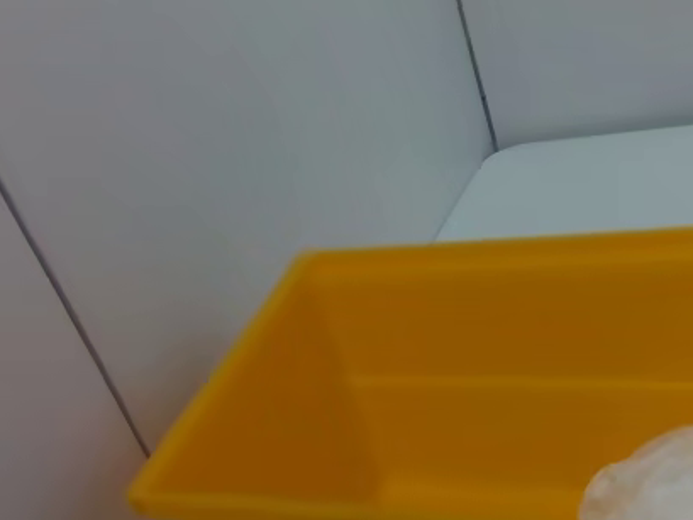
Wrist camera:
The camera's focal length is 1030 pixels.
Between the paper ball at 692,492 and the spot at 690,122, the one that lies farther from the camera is the spot at 690,122.
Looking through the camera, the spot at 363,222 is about 55.9 centimeters away.
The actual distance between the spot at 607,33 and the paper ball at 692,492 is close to 39.4 centimeters.
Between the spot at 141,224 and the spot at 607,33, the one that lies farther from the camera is the spot at 607,33.
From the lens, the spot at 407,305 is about 39.9 centimeters away.
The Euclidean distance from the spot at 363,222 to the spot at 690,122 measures 24.7 centimeters.
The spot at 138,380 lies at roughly 39.4 centimeters from the camera.
